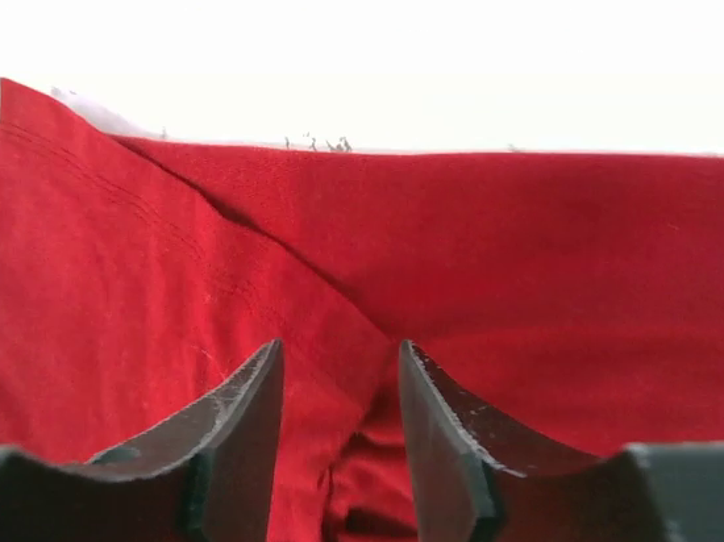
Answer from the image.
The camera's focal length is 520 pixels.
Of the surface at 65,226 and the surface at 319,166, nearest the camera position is the surface at 319,166.
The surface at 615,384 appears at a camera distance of 6 in.
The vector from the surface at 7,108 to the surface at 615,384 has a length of 10 in.
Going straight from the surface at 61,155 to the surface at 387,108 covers 5 in.
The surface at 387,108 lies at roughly 6 in from the camera.
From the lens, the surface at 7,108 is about 8 in away.
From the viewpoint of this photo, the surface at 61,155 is 8 in away.
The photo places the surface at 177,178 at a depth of 7 in.
